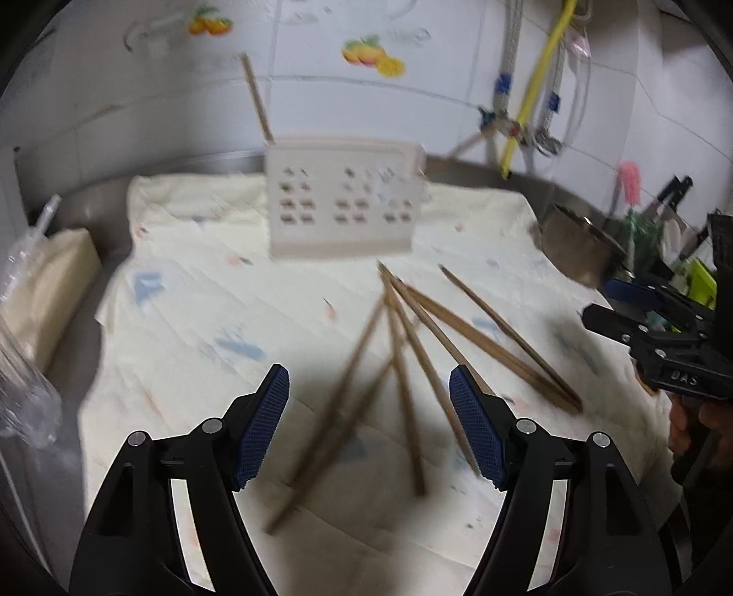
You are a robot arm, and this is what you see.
(1) How far into the scene is the surface at column 532, row 217, counting from the camera?
Solution: 54.4cm
(2) Which one's nearer, the beige perforated utensil holder at column 341, row 202 or the surface at column 412, row 222?
Solution: the beige perforated utensil holder at column 341, row 202
(3) the camera and the pale printed cloth at column 193, row 294 more than 54cm apart? (Y/N)
Solution: N
(4) Which would the camera see as farther away: the surface at column 269, row 199 or the steel pot at column 580, row 245?
Solution: the steel pot at column 580, row 245
